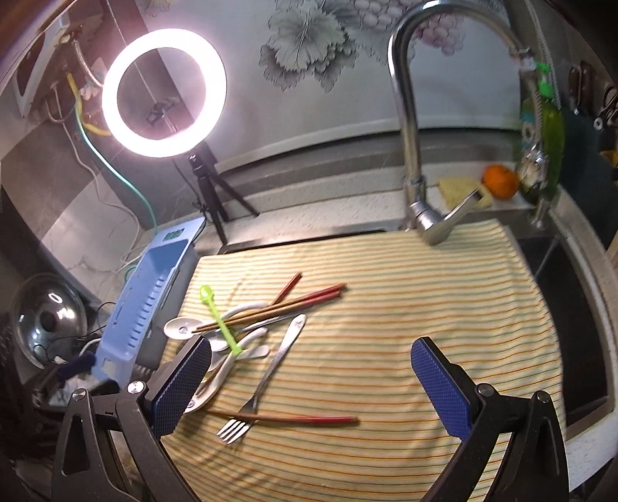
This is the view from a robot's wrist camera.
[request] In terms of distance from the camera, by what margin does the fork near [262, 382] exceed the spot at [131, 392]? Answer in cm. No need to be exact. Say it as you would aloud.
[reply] Nineteen centimetres
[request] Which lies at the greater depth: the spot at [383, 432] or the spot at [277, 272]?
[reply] The spot at [277, 272]
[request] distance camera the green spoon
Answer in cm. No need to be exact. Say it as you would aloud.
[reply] Thirty centimetres
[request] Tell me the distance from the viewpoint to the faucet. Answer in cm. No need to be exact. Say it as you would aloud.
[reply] Twenty-two centimetres
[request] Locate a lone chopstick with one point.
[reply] [286, 419]
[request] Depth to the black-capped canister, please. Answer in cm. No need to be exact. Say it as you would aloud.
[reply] Not in the image
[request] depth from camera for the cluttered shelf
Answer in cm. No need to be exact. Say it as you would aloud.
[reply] No cluttered shelf in view
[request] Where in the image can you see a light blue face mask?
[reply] Not visible
